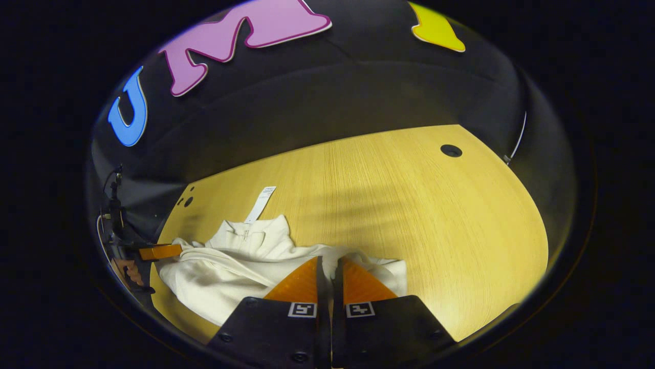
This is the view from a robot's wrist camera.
Prompt: Which object, the point at (263, 300) or the point at (398, 114), has more distance to the camera? Return JSON.
Response: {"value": "point at (398, 114)"}

Prompt: Give me the difference in range between the point at (195, 200) and the point at (432, 215), the first being farther. (in centimetres) No need to be exact. Return JSON.
Response: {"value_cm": 23}

Prompt: Would you say the point at (426, 298) or the point at (417, 216) is farther from the camera? Return JSON.
Response: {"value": "point at (417, 216)"}

Prompt: what is distance between the point at (398, 114) and the point at (263, 300)
(in centimetres) No need to be exact. Return JSON.
Response: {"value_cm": 47}

Prompt: What depth would a depth sensor at the camera report for the point at (212, 176), in centimetres? No need to be exact. Return JSON.
Response: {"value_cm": 53}

Prompt: Determine the distance from the point at (195, 200) to the point at (426, 298). (in centimetres) No need to be exact. Return JSON.
Response: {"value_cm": 69}

